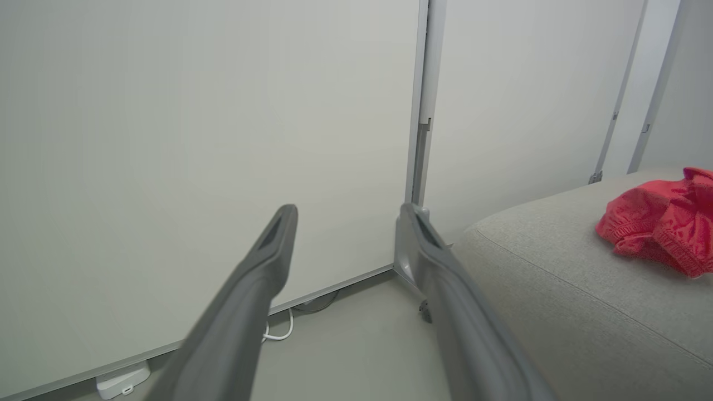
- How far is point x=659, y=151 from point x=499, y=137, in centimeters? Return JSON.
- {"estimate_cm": 77}
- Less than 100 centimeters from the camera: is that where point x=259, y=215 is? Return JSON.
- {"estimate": true}
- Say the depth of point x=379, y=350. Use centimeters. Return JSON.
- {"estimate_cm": 64}
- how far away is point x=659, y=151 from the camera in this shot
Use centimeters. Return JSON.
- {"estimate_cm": 102}
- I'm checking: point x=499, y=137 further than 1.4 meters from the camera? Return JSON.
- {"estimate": false}
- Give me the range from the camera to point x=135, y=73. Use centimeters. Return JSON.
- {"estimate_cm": 40}
